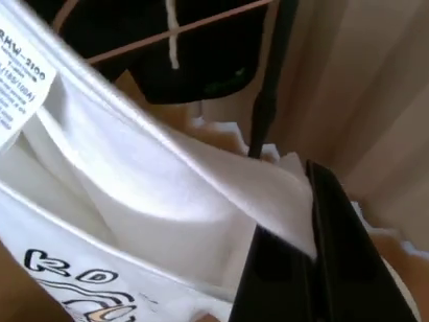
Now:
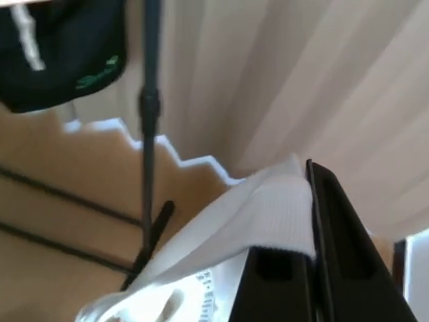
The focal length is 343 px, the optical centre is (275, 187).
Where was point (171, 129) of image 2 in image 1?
[280, 141]
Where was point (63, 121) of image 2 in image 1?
[191, 116]
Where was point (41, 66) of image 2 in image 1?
[176, 65]
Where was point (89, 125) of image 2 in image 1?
[211, 124]
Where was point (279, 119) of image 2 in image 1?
[390, 150]
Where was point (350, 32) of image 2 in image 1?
out of view
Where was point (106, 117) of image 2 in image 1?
[226, 120]
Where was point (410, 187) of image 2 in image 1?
out of view
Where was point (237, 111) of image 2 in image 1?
[347, 134]
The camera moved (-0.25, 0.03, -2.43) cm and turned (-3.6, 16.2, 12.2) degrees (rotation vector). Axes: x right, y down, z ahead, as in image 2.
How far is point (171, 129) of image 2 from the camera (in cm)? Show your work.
In image 1: (280, 141)
Lens distortion: small
Corrected for the turn = (280, 141) rotated by (3.6, -16.2, -12.2) degrees = (168, 127)
Parallax in x = 168 − 171 = -3 px, too small to triangulate
Depth by eye ≈ 123.3 cm
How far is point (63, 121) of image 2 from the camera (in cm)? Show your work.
In image 1: (191, 116)
Lens distortion: small
Corrected for the turn = (191, 116) rotated by (3.6, -16.2, -12.2) degrees = (57, 116)
Parallax in x = 57 − 63 = -6 px, too small to triangulate
Depth by eye ≈ 125.4 cm
